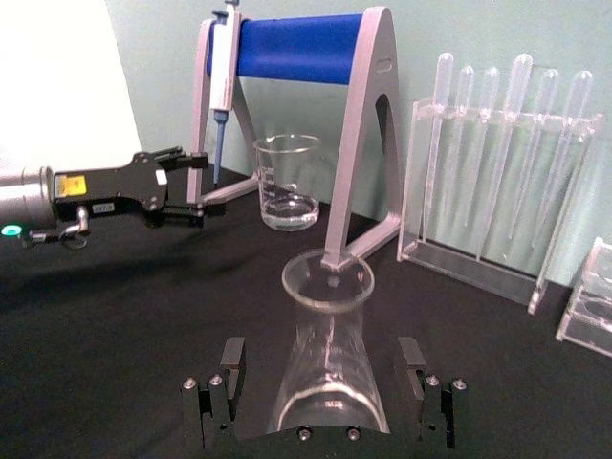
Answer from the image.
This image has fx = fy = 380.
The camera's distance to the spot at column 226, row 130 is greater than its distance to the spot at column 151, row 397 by 44.2 centimeters.
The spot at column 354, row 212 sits 58.4 centimeters from the camera.
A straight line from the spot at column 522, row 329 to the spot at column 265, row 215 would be 34.1 centimeters long.
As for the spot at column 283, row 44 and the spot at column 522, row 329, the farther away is the spot at column 283, row 44.
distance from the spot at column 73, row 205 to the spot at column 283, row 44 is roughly 28.5 centimeters
